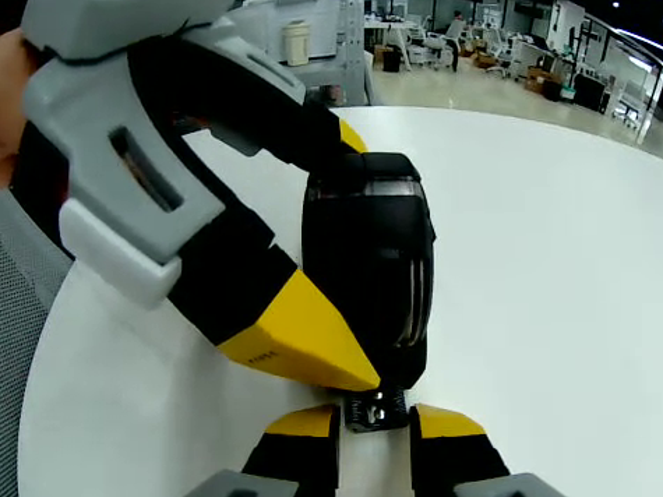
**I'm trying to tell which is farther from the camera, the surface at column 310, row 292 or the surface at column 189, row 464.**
The surface at column 189, row 464.

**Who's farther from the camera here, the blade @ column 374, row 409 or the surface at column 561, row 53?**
The surface at column 561, row 53.

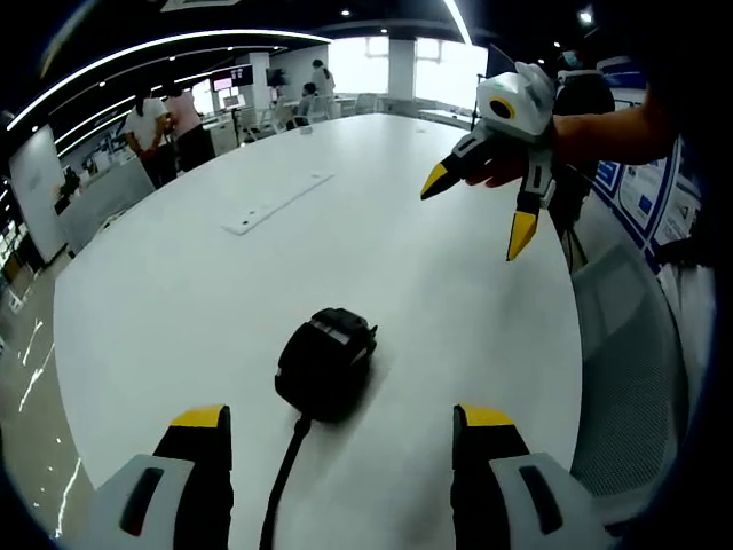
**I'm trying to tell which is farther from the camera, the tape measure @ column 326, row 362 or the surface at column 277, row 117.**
The surface at column 277, row 117.

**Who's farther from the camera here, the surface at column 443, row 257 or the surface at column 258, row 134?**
The surface at column 258, row 134.

